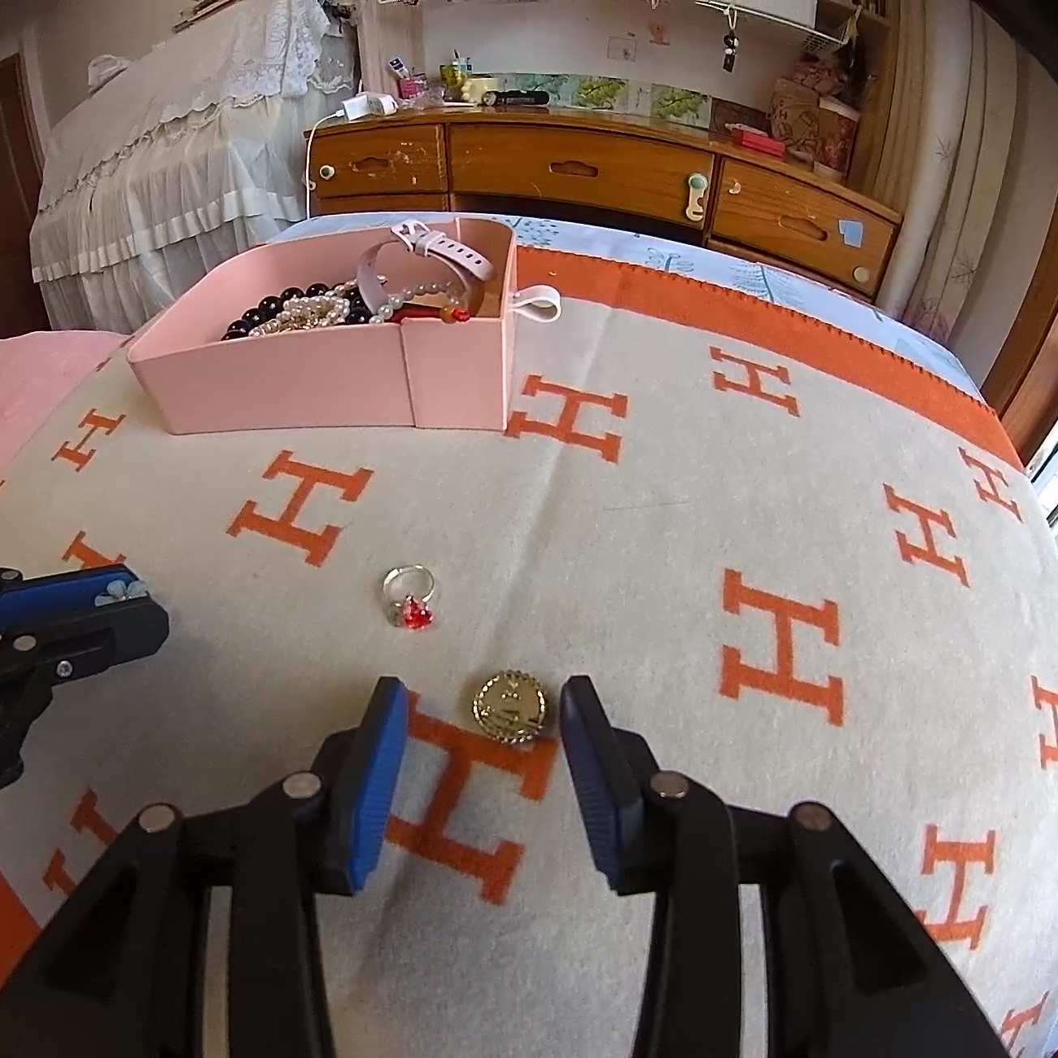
If the round gold medallion located at (505, 706) is your reference, is the pink jewelry tray located at (415, 373) up or down in this image? Up
Is the width of the round gold medallion located at (505, 706) smaller than 3 cm? (Y/N) Y
